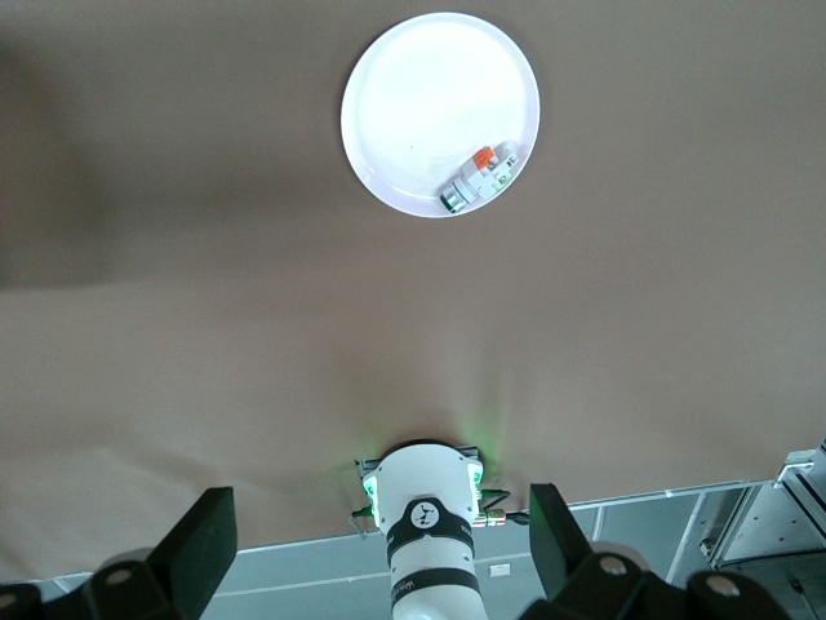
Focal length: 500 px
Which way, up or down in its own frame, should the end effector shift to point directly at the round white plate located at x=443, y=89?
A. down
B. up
B.
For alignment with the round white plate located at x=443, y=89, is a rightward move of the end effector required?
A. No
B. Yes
B.
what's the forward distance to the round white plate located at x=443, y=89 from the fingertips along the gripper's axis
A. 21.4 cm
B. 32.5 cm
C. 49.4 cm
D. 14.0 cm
B.
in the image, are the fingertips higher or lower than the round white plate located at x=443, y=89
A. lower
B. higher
A.
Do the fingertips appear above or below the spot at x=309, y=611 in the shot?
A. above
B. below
A.
